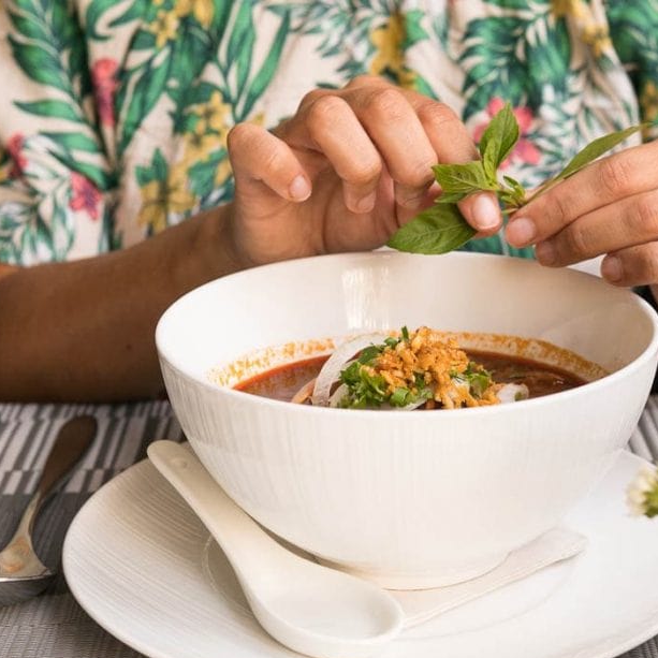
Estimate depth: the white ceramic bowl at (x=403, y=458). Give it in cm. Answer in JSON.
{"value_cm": 57.6}

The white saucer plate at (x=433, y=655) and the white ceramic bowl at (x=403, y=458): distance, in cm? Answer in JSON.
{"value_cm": 7.1}

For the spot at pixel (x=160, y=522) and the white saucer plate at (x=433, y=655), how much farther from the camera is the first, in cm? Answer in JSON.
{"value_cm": 9.1}

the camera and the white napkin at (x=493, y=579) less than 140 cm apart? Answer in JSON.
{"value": true}

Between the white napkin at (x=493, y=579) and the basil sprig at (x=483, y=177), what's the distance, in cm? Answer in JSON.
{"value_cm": 17.2}

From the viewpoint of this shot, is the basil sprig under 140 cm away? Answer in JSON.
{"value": true}

